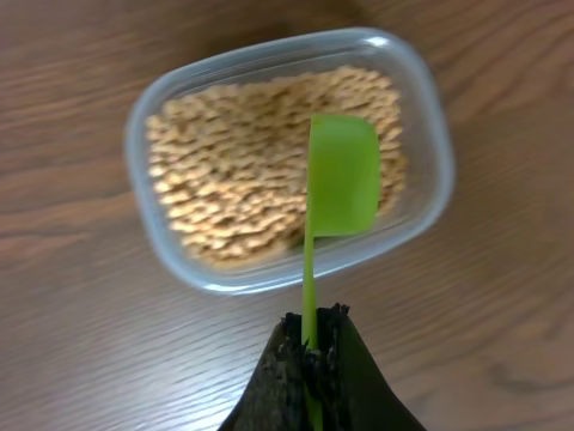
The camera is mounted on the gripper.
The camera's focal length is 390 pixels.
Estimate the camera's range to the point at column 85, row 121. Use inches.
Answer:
The depth is 10.0 inches.
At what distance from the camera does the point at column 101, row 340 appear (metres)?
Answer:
It's about 0.255 metres away.
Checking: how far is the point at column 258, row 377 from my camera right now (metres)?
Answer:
It's 0.072 metres away.
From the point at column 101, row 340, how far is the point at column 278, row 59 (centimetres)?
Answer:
They're about 20.6 centimetres apart.
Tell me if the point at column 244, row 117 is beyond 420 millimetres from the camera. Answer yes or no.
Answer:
No
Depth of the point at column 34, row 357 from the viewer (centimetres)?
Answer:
Roughly 25.0 centimetres.
